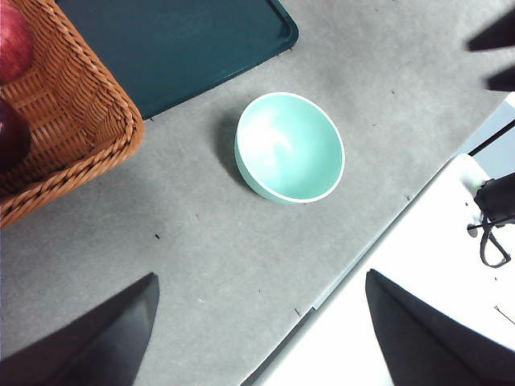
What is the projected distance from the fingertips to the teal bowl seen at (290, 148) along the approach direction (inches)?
12.5 inches
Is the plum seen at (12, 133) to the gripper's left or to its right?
left
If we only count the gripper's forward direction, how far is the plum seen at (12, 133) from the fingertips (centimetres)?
16.1 centimetres
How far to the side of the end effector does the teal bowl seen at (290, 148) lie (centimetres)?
3.0 centimetres to the right
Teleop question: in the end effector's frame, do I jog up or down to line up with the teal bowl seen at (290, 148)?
down
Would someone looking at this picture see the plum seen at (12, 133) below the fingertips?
no
